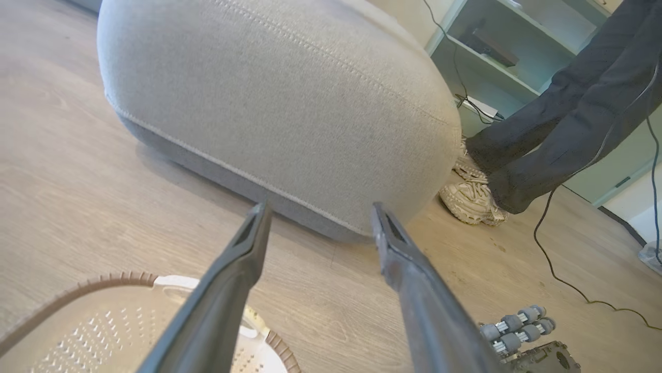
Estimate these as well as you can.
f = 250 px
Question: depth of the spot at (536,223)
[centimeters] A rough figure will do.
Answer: It's roughly 112 cm from the lens.

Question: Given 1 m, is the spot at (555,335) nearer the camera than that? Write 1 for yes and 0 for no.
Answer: 1

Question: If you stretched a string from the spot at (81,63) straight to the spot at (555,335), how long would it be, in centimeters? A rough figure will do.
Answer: Roughly 140 cm in a straight line.

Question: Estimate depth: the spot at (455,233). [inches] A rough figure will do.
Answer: About 30 in.

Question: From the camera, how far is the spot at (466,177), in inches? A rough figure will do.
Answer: Somewhere near 43 in.

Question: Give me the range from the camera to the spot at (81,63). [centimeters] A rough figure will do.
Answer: Close to 60 cm.

